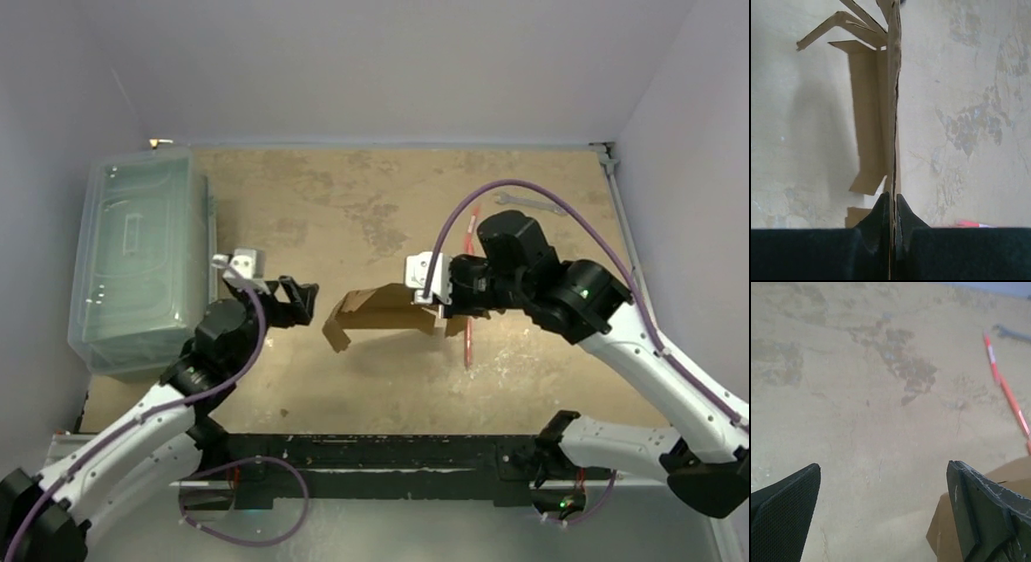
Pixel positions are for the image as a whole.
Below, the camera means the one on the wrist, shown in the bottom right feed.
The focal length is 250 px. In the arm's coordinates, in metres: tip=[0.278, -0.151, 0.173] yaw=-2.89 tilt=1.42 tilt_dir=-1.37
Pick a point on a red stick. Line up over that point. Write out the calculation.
Red stick: at (1008, 396)
Going straight down, the gripper lands at: (847, 521)
Error right in the image ≈ 0.277 m
Error up in the image ≈ 0.239 m
Image right, in the arm's axes = (cos(yaw), sin(yaw)) = (cos(-2.89), sin(-2.89)) = (-0.969, -0.249)
Image up, in the arm's axes = (-sin(yaw), cos(yaw)) = (0.249, -0.969)
Move = error right × image right + error up × image up = 0.277 × (-0.969, -0.249) + 0.239 × (0.249, -0.969) = (-0.209, -0.301) m
New position = tip + move = (0.278, -0.151) + (-0.209, -0.301) = (0.069, -0.452) m
Length of the move = √((-0.209)² + (-0.301)²) = 0.366 m
Lined up to begin with (within 0.02 m)? 0.366 ≥ 0.02, so no
